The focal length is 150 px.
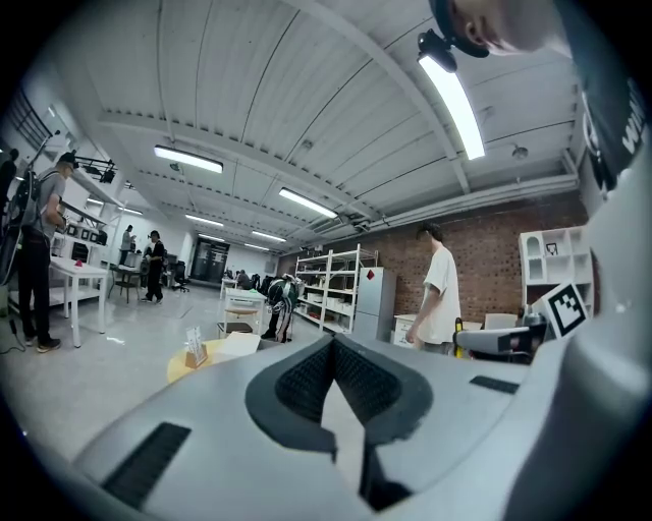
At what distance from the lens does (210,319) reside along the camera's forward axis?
105.51 inches

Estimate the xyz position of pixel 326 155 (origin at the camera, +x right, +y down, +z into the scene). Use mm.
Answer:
(-23, -1553, 2039)

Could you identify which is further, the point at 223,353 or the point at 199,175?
the point at 199,175

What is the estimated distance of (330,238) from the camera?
504.9 cm

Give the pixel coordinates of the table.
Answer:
(181, 365)

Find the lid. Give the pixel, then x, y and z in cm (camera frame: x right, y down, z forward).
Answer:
(239, 344), at (-38.2, 37.2, 56.4)

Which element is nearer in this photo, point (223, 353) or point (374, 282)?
point (223, 353)

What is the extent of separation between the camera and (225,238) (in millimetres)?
4894

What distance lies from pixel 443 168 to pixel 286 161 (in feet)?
8.060

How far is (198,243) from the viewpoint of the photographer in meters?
4.798

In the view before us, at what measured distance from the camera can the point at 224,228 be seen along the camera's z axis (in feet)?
15.830

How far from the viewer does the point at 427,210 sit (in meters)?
2.390

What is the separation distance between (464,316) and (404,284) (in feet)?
3.980

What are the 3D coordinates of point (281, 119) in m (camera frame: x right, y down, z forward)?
(-0.572, -1.727, 1.468)

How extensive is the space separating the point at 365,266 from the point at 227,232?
4.815m

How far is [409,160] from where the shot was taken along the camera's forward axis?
1.855 m

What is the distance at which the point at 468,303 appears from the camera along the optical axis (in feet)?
6.074

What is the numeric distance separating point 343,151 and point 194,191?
3.665 meters

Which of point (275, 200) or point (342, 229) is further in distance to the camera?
point (342, 229)
